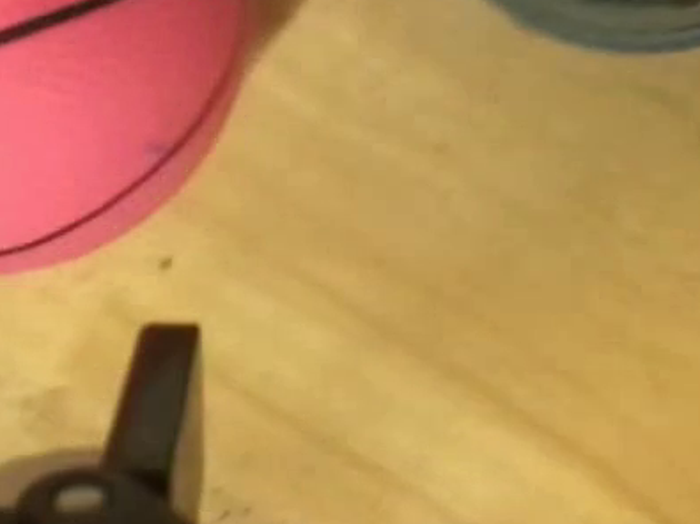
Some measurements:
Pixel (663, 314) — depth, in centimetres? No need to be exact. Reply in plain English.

36 cm from the camera.

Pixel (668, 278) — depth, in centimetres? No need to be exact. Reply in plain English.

36 cm from the camera.

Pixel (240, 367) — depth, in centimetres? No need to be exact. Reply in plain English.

41 cm from the camera.

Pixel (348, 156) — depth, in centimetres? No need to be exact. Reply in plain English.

35 cm from the camera.

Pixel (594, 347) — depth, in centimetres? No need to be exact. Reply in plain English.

37 cm from the camera.

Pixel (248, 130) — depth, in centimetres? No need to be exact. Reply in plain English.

36 cm from the camera.

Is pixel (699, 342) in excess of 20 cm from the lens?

Yes

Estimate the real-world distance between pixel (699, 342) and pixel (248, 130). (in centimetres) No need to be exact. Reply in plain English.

Somewhere around 14 cm.

